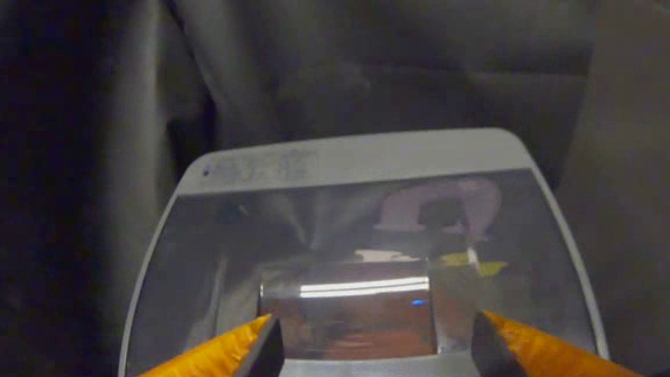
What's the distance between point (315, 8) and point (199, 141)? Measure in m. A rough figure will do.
My estimate is 0.20 m.

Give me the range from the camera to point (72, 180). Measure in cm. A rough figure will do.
30 cm, roughly.

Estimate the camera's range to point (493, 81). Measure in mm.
That's 317 mm.

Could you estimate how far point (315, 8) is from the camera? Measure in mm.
About 293 mm.

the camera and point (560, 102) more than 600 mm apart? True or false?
False.

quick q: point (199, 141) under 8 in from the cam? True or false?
False.

